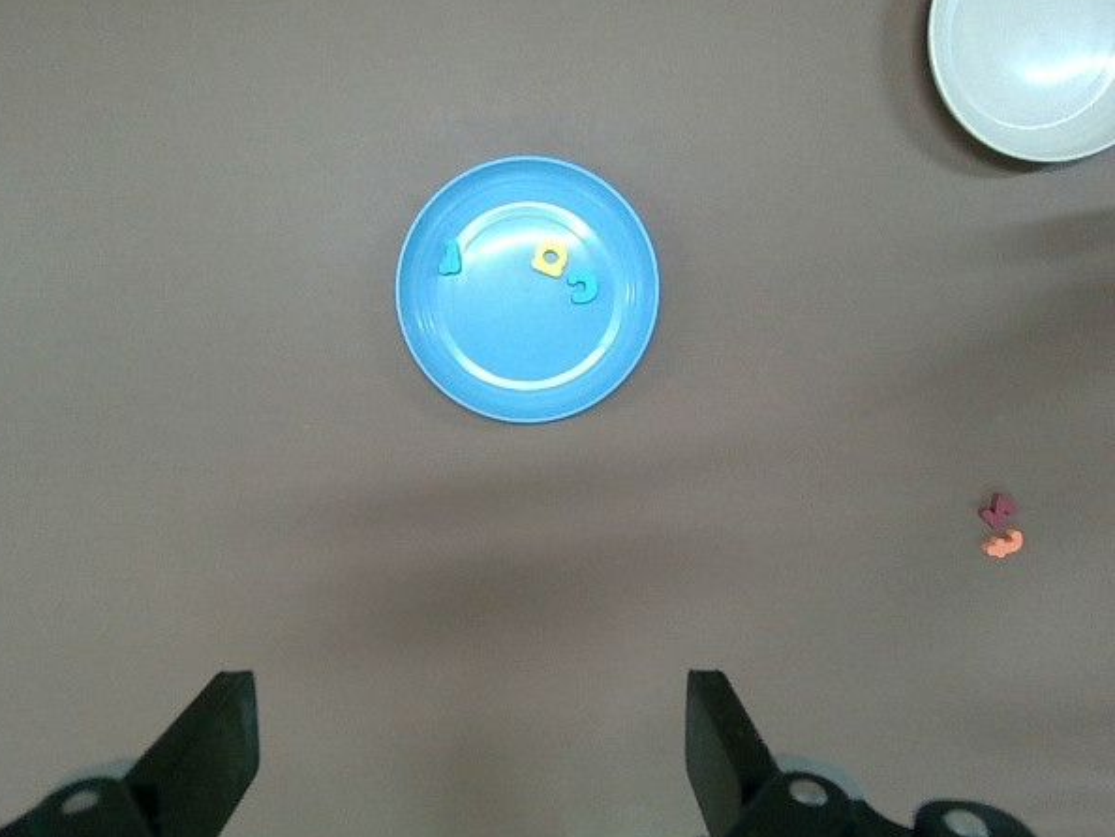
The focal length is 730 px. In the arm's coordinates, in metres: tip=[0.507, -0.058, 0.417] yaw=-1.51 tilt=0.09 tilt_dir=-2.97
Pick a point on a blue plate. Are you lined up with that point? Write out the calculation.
Blue plate: at (528, 280)
Going straight down, the gripper lands at: (501, 398)
Offset right in the image ≈ 0.022 m
Offset up in the image ≈ 0.090 m
Image right, in the arm's axes = (cos(yaw), sin(yaw)) = (cos(-1.51), sin(-1.51)) = (0.061, -0.998)
Image up, in the arm's axes = (-sin(yaw), cos(yaw)) = (0.998, 0.061)
Move = offset right × image right + offset up × image up = 0.022 × (0.061, -0.998) + 0.090 × (0.998, 0.061) = (0.091, -0.016) m
Target = tip + move = (0.507, -0.058) + (0.091, -0.016) = (0.598, -0.074) m
Distance to move = √(0.091² + (-0.016)²) = 0.092 m
Lined up (within 0.02 m)? 0.092 ≥ 0.02, so no
